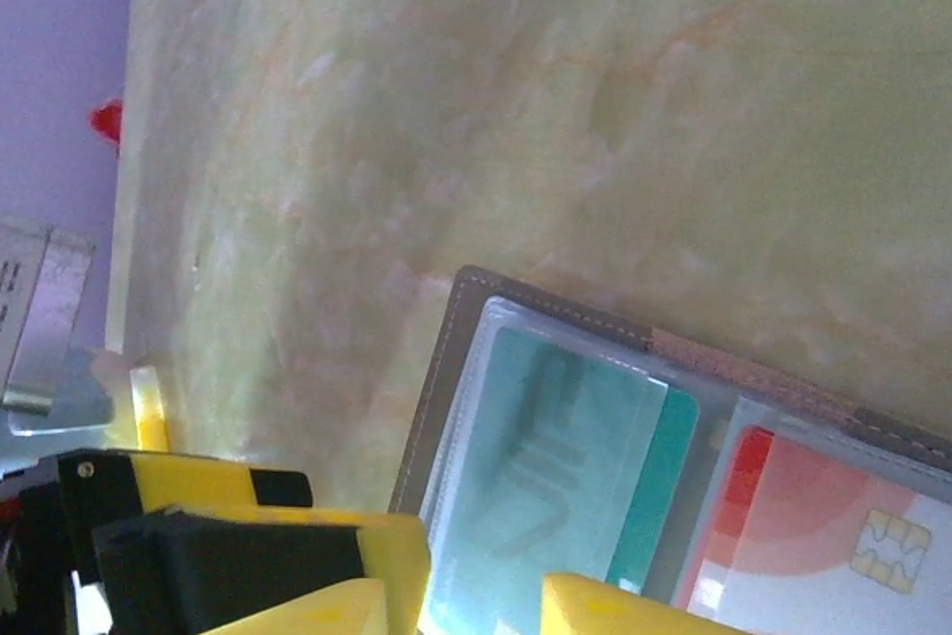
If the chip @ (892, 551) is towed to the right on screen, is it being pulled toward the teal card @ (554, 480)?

no

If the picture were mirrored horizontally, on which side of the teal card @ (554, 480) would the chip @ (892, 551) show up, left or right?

left

